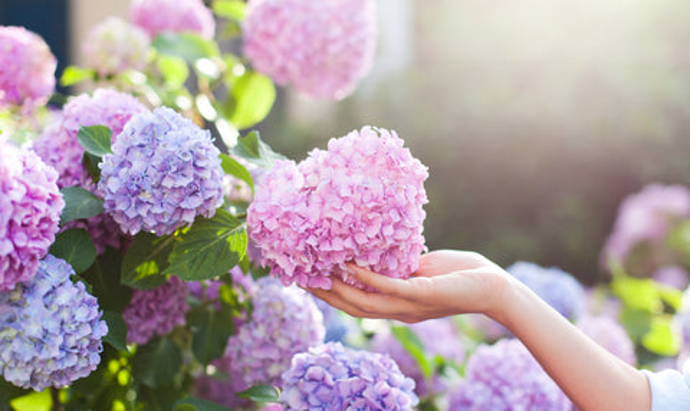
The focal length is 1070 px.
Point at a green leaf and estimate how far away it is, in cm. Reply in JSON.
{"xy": [209, 247], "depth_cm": 113.6}
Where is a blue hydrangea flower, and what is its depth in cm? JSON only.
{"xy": [161, 174], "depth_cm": 110.5}
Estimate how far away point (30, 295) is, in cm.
105.6
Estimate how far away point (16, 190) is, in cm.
101.3
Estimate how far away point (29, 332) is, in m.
1.041
